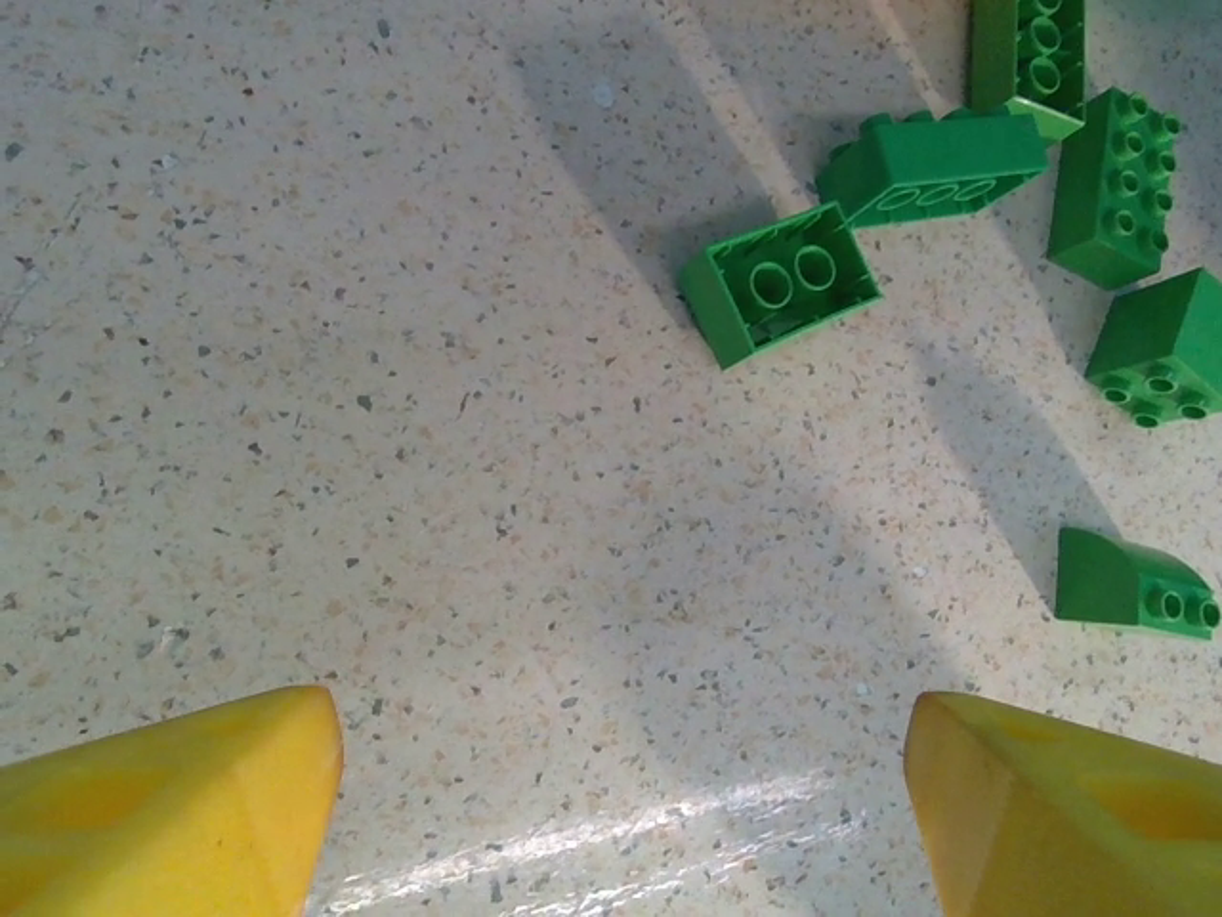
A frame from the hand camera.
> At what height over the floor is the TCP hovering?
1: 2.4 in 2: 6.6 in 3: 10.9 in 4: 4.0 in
4: 4.0 in
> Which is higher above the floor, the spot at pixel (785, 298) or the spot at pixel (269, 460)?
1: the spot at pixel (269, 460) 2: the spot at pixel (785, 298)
2: the spot at pixel (785, 298)
